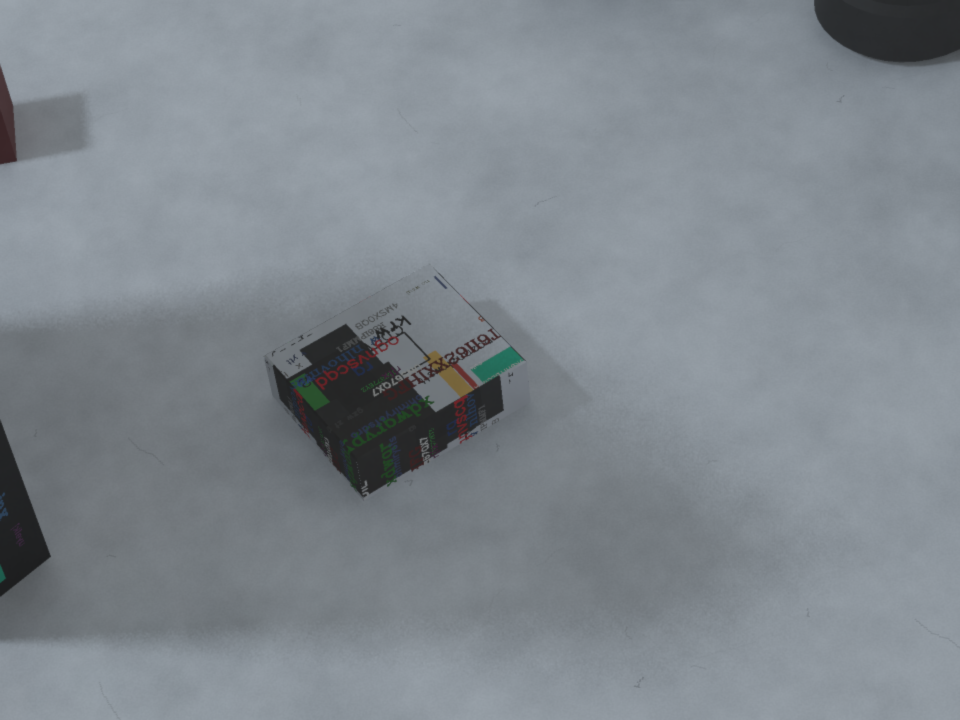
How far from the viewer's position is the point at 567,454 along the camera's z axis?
0.947m

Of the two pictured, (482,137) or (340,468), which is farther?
(482,137)

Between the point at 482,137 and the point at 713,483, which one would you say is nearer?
the point at 713,483

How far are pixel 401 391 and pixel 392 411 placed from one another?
0.011 metres

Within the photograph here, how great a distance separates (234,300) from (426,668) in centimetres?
21.8

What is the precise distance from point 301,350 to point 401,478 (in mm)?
70

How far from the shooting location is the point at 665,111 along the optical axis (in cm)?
107.8

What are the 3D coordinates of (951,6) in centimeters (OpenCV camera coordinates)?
(22.0, -16.5, 106.3)

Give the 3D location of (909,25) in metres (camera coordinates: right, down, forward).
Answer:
(0.201, -0.156, 1.065)

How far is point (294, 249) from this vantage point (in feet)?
3.401

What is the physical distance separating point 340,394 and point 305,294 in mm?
90

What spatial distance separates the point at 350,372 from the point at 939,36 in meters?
0.336

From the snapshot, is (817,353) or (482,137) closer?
(817,353)

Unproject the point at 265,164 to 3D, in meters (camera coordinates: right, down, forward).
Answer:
(-0.101, -0.092, 1.075)

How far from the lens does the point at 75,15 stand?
45.54 inches

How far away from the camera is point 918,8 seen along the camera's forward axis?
41.77 inches

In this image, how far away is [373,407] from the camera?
0.935m

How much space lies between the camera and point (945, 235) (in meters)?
1.012

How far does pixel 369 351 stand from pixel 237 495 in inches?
3.20

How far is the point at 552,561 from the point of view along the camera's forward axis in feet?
2.992

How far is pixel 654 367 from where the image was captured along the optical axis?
3.197 feet
